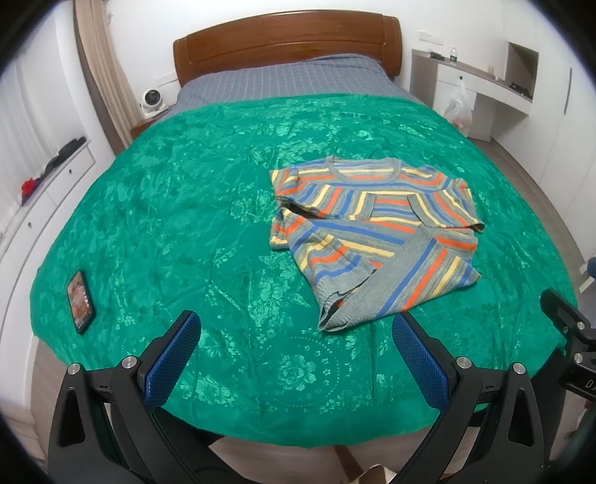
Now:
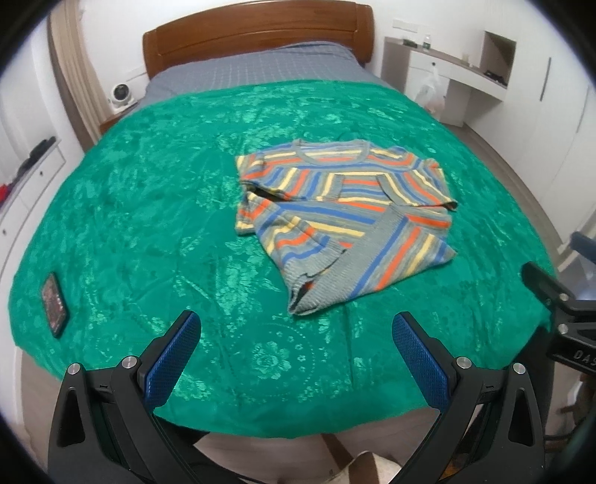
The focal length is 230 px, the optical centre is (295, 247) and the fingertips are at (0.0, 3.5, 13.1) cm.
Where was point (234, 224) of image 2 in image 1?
[268, 238]
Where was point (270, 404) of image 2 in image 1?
[291, 414]
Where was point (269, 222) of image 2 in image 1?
[303, 239]
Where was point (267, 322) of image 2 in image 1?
[296, 336]
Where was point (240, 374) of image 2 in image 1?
[265, 384]
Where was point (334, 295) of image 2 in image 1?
[363, 314]
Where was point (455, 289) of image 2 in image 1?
[477, 311]
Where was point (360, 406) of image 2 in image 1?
[377, 421]
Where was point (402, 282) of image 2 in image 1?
[427, 303]
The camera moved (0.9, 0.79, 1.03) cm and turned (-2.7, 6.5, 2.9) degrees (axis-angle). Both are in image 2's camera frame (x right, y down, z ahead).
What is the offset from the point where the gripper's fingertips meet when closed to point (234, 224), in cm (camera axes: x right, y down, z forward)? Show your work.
Same point in image 1: (268, 238)
Lens distortion: small
With the camera's turn undone = (268, 238) rotated by (2.7, -6.5, -2.9) degrees = (240, 229)
Shift in x = 240 - 234 = 6 px, too small to triangulate
Estimated depth ~ 33.7 cm
Right of the camera ~ -9.2 cm
Down from the camera ~ -3.4 cm
Offset = (right, down, depth) - fingertips = (-9.2, -3.4, 33.7) - (0.0, 3.5, 13.1) = (-9.2, -6.9, 20.6) cm
Between the fingers? no
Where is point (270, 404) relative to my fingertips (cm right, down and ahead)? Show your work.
Same point in image 1: (291, 414)
Lens distortion: too large to triangulate
Estimated depth ~ 20.7 cm
Right of the camera ~ -2.7 cm
Down from the camera ~ 17.2 cm
Offset = (right, down, depth) - fingertips = (-2.7, 17.2, 20.7) - (0.0, 3.5, 13.1) = (-2.7, 13.7, 7.6) cm
Between the fingers? no
